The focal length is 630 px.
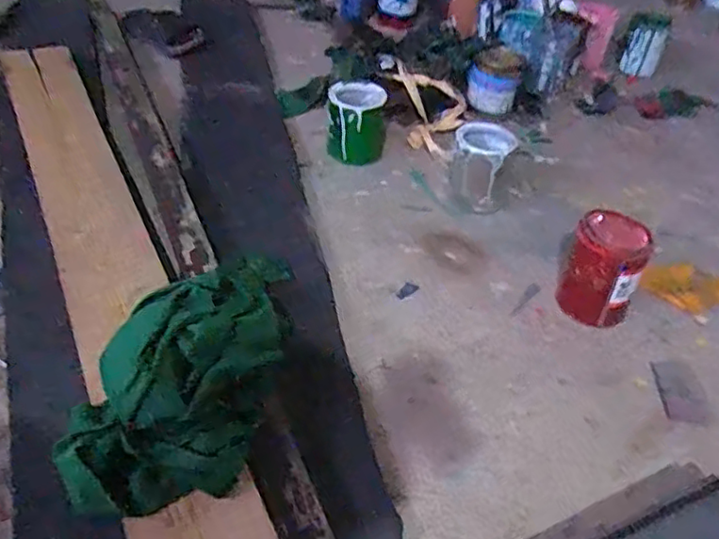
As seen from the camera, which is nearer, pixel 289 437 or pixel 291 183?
pixel 289 437

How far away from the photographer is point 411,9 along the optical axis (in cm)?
171.9

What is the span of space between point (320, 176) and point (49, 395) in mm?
599

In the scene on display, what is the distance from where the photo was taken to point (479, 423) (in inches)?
31.25

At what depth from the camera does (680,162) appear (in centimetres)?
133.9

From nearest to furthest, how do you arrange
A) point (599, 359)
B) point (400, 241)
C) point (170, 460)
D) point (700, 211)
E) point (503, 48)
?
point (170, 460) < point (599, 359) < point (400, 241) < point (700, 211) < point (503, 48)

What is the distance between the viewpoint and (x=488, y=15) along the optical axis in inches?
60.60

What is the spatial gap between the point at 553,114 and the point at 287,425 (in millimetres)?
1011

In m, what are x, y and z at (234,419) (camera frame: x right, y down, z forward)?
(-0.133, 0.160, 0.676)

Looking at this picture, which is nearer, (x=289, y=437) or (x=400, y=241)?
(x=289, y=437)

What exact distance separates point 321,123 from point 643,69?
32.78 inches

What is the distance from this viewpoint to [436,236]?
1060 mm

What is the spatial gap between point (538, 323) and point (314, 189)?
46.1 cm

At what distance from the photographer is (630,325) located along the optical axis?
92.1cm

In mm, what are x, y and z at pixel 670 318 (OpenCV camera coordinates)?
(482, 75, 942)

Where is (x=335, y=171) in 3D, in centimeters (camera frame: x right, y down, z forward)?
(-4.4, -18.6, 119.8)

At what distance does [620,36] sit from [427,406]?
1.182 metres

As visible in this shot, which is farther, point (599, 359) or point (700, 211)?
point (700, 211)

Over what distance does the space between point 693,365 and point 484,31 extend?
39.27 inches

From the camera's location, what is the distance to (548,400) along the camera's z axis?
0.831 meters

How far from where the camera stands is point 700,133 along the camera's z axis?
142.4 centimetres

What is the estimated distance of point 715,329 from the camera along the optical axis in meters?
0.932

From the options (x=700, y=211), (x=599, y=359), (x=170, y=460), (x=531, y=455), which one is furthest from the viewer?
(x=700, y=211)
